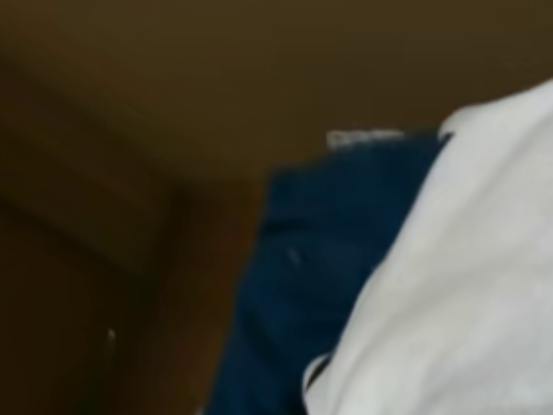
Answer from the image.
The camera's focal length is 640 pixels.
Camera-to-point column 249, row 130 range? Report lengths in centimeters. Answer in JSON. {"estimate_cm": 59.2}
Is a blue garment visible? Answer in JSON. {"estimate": true}
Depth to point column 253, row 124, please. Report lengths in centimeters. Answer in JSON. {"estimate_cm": 57.7}
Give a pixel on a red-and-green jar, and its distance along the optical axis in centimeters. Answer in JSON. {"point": null, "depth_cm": null}
